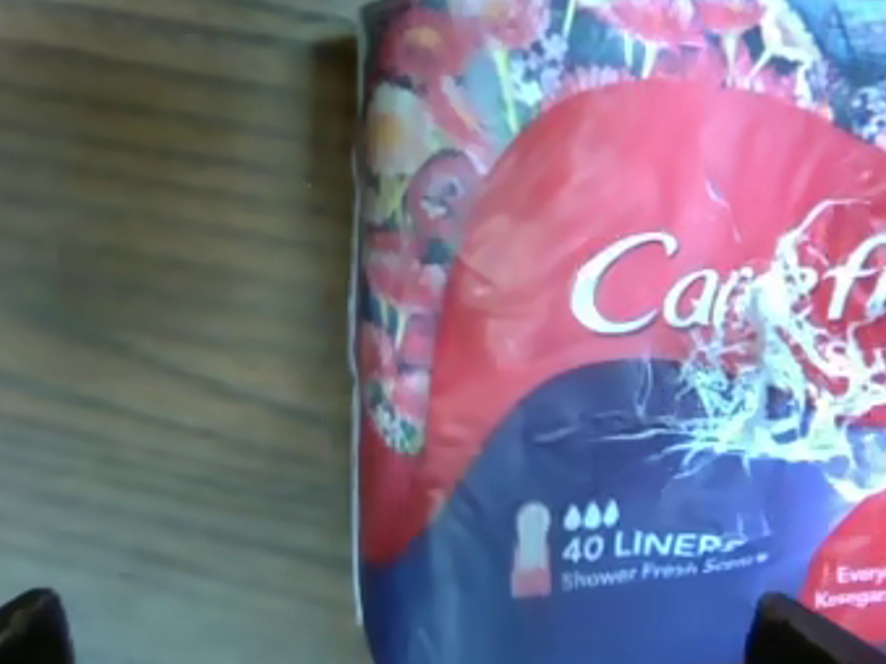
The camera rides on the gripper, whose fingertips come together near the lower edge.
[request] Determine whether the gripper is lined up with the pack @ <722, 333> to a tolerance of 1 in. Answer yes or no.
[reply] no
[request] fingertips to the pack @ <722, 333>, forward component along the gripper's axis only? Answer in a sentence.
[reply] Along the tool axis, the pack @ <722, 333> sits beyond the tool tip by 39 mm.
